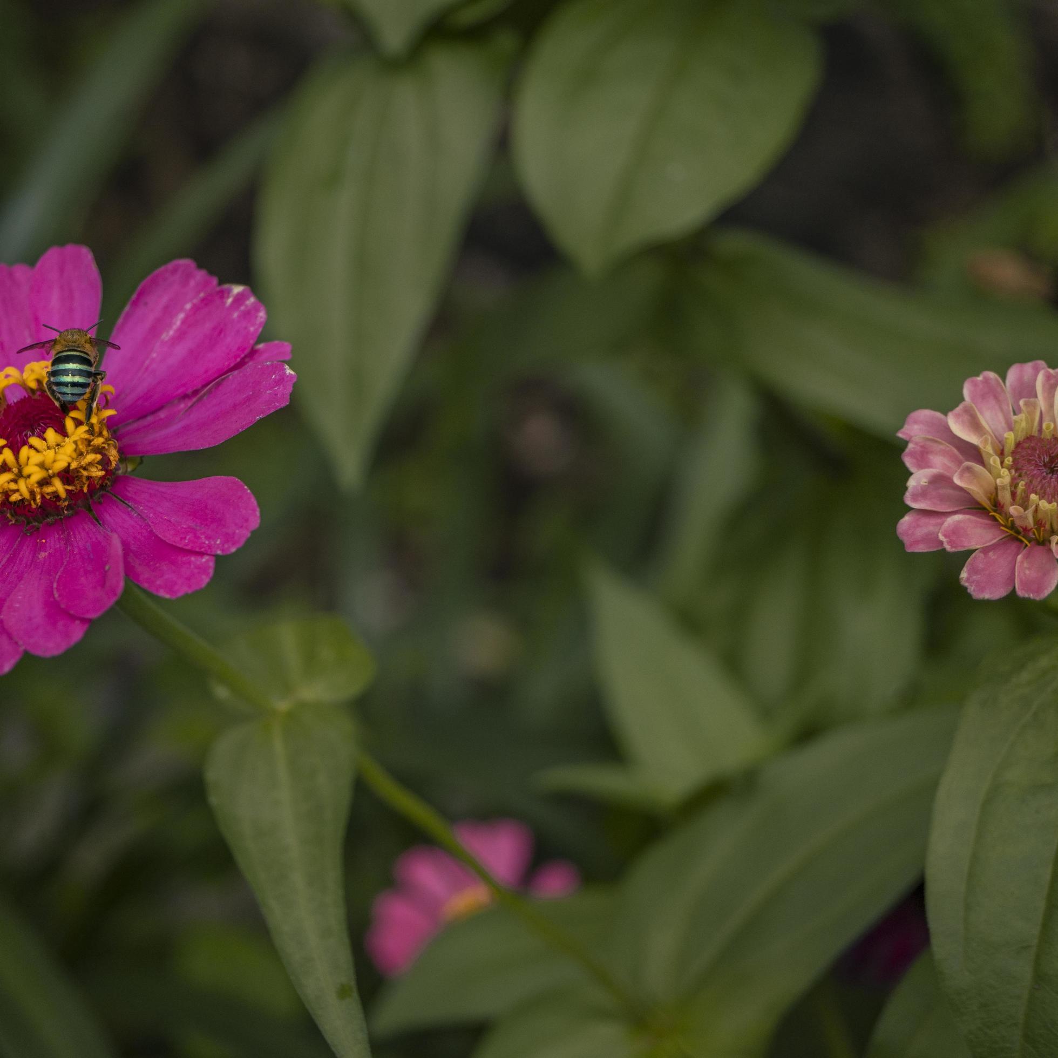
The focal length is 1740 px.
(1) To pick up the green leaf located at (369, 225), how wide is it across?
(1) 3.3 centimeters (2) 5.3 centimeters
Solution: 1
(2) Estimate depth: the pink zinnia flower located at (26, 460).
(1) 19.7 centimeters (2) 12.5 centimeters (3) 31.0 centimeters
Solution: 1
